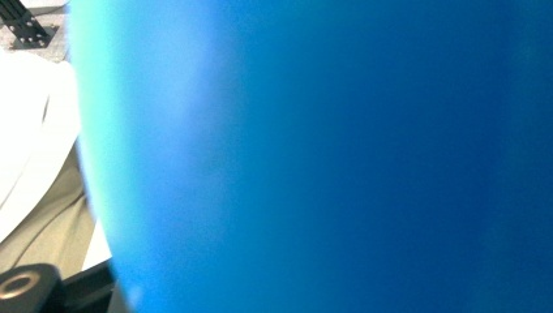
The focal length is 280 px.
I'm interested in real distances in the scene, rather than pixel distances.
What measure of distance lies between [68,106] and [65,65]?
0.069 metres

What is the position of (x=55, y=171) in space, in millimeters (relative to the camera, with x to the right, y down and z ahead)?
(-250, 17, 318)

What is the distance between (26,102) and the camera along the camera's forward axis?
1.010 ft

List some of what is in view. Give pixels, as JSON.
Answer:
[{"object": "bottle", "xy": [326, 157]}]

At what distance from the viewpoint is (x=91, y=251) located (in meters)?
0.175

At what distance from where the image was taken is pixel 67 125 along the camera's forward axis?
340 mm

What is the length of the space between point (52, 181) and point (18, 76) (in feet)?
0.413

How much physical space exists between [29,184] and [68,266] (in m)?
0.103

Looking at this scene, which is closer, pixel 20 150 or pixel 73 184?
pixel 20 150

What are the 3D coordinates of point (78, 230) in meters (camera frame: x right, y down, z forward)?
(-0.206, 0.077, 0.293)

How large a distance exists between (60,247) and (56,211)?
0.173ft

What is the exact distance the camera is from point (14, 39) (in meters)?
1.345

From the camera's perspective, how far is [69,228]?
0.292 meters

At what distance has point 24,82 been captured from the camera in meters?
0.317

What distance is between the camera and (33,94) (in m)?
0.319

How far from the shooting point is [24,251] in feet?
0.866
